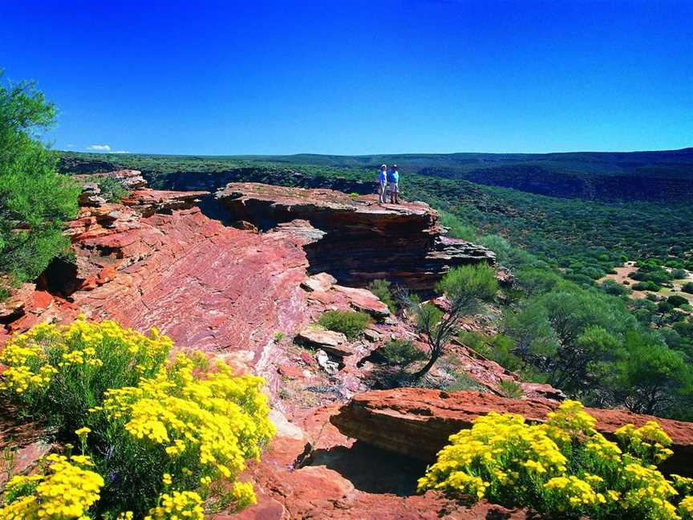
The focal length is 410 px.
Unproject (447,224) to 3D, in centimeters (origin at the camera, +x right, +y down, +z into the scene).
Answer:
(908, -322, 3734)

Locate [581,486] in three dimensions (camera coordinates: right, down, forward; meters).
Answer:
(1.86, 1.79, 3.28)

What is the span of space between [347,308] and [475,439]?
38.0 ft

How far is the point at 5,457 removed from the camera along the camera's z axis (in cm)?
338

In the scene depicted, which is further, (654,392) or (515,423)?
(654,392)

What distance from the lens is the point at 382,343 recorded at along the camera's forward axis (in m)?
14.4

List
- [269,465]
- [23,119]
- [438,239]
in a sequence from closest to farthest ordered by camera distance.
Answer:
[269,465], [23,119], [438,239]

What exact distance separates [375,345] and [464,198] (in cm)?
5934

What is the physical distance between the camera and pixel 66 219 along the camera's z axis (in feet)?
32.3

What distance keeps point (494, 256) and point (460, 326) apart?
27.5 ft

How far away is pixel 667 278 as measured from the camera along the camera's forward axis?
3878 cm

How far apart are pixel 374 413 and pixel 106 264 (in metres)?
7.04

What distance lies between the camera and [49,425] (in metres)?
3.85

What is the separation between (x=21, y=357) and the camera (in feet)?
12.4

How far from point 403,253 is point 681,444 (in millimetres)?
18504

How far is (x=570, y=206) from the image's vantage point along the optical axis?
69.2 metres

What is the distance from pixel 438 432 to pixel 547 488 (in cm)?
274

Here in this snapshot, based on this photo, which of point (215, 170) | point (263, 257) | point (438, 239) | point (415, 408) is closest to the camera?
point (415, 408)

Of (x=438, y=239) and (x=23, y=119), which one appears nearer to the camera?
(x=23, y=119)

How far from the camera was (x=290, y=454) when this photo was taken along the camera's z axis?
6711 millimetres

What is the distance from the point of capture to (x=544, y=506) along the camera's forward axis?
3.71 m

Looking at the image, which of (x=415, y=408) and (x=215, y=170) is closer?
(x=415, y=408)

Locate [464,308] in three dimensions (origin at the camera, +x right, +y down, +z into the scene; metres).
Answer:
(4.76, 1.95, 16.66)
